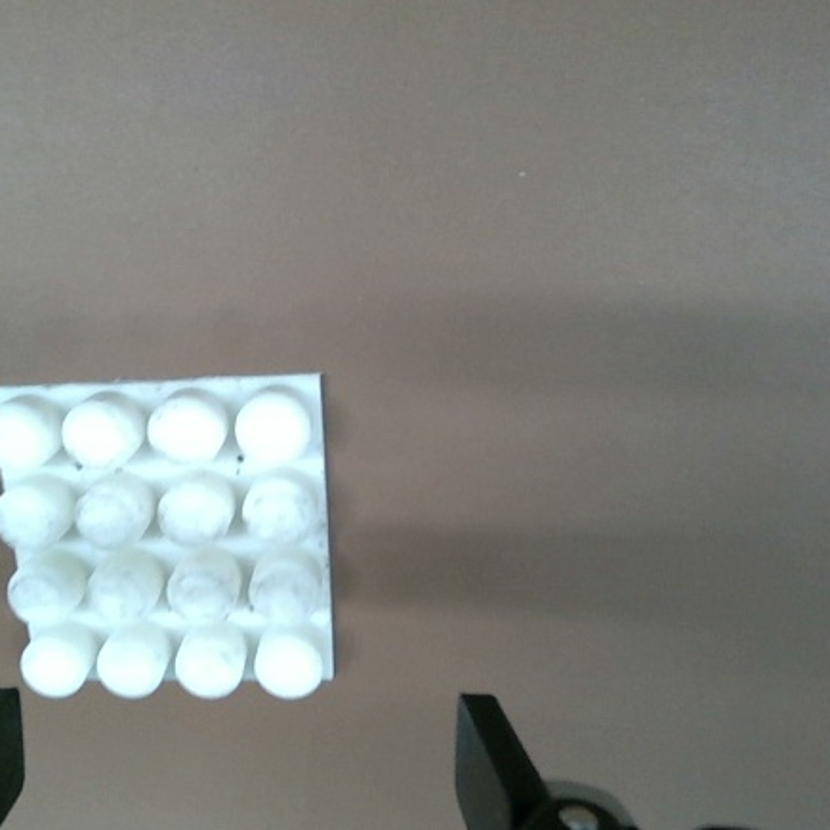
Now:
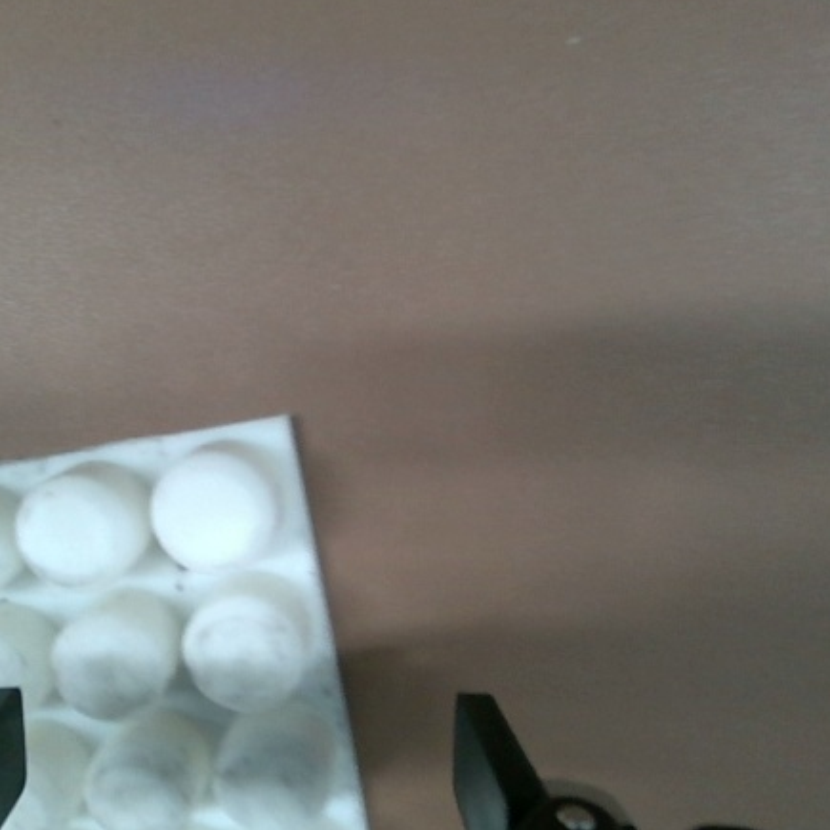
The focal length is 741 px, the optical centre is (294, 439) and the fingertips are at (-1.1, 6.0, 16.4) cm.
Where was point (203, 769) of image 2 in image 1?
[240, 584]
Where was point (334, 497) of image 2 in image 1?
[341, 427]
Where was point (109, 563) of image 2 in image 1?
[205, 453]
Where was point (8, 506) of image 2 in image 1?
[139, 410]
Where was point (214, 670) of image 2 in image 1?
[261, 522]
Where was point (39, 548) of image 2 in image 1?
[162, 438]
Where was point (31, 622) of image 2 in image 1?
[142, 485]
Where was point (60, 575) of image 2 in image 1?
[173, 456]
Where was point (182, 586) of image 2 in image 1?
[240, 472]
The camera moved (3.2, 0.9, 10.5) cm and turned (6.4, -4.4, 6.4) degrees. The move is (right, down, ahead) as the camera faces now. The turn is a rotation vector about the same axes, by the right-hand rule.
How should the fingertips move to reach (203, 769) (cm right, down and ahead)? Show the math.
In image 1: (240, 584)
Lens distortion: small
Without the rotation = (240, 584) rotated by (-6.4, 4.4, -6.4) degrees = (318, 674)
Parallax in x = 318 - 203 = 115 px
Pixels from centre = 318 - 294 = 24 px
Depth = (focal length * move right - pixels from centre * move ahead) / parallax = (741 * 3.2 - 24 * 10.5) / 115 = (2371.2 - 252) / 115 = 2119.2 / 115 = 18.4 cm
Right of the camera = (x - centre x) * depth / focal length = (203 - 294) * 18.4 / 741 = -2.3 cm
Down from the camera = (y - centre y) * depth / focal length = (769 - 439) * 18.4 / 741 = 8.2 cm
From the fingertips = (right, down, depth) - fingertips = (-2.3, 8.2, 18.4) - (-1.1, 6.0, 16.4) = (-1.2, 2.2, 2.0) cm
Between the fingers? no
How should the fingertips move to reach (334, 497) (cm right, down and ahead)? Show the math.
In image 1: (341, 427)
Lens distortion: small
Without the rotation = (341, 427) rotated by (-6.4, 4.4, -6.4) degrees = (402, 502)
Parallax in x = 402 - 334 = 68 px
Pixels from centre = 402 - 294 = 108 px
Depth = (focal length * move right - pixels from centre * move ahead) / parallax = (741 * 3.2 - 108 * 10.5) / 68 = (2371.2 - 1134) / 68 = 1237.2 / 68 = 18.2 cm
Right of the camera = (x - centre x) * depth / focal length = (334 - 294) * 18.2 / 741 = 1.0 cm
Down from the camera = (y - centre y) * depth / focal length = (497 - 439) * 18.2 / 741 = 1.4 cm
From the fingertips = (right, down, depth) - fingertips = (1.0, 1.4, 18.2) - (-1.1, 6.0, 16.4) = (2.1, -4.6, 1.8) cm
Between the fingers? no
